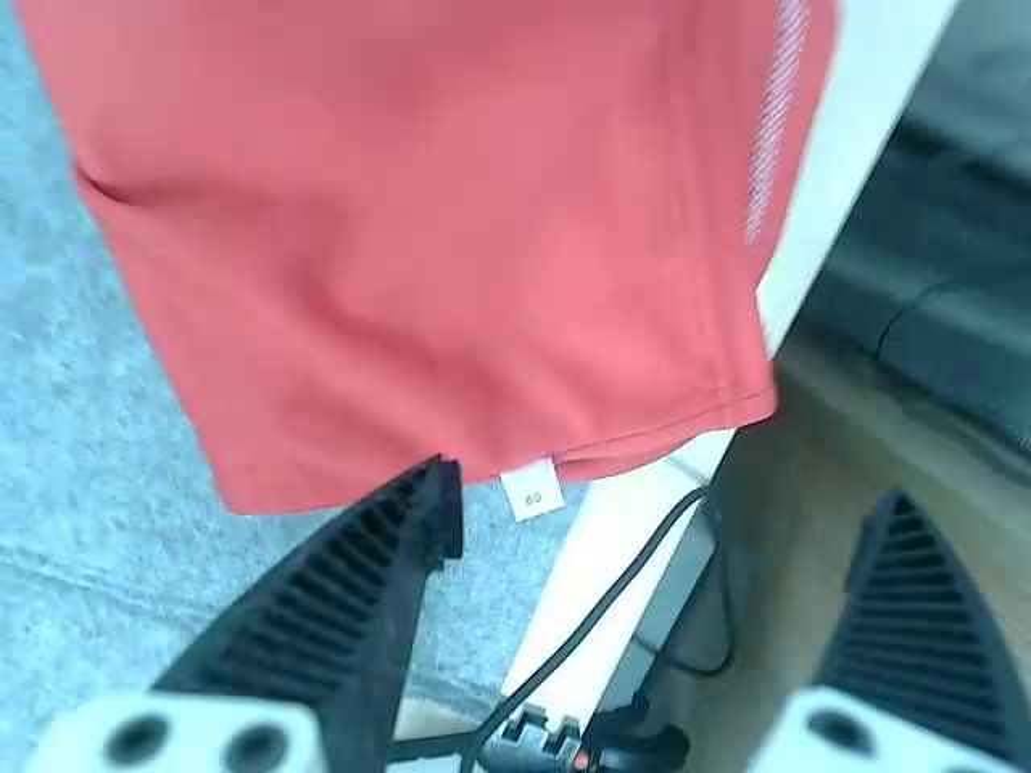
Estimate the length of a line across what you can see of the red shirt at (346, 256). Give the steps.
Real size ≈ 19.2 cm
Edge pixels: (115, 256), (770, 256)
Size in the image = 770 − 115 = 655 px
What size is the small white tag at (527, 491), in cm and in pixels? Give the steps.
Real size ≈ 1.8 cm
Edge pixels: (507, 498), (558, 481)
Size in the image = √((558 − 507)² + (498 − 481)²) = 54 px
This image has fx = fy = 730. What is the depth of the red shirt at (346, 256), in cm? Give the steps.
Distance from the camera = focal length × real size / size in the image = 730 × 19.2 / 655 = 21.4 cm
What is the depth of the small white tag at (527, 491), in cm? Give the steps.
Distance from the camera = focal length × real size / size in the image = 730 × 1.8 / 54 = 24.3 cm
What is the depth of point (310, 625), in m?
0.092
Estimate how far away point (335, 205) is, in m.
0.210
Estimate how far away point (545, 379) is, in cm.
22.3
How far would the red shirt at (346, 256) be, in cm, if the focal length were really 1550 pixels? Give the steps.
Distance from the camera = focal length × real size / size in the image = 1550 × 19.2 / 655 = 45.4 cm
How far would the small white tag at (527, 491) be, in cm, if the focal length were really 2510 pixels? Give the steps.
Distance from the camera = focal length × real size / size in the image = 2510 × 1.8 / 54 = 83.7 cm
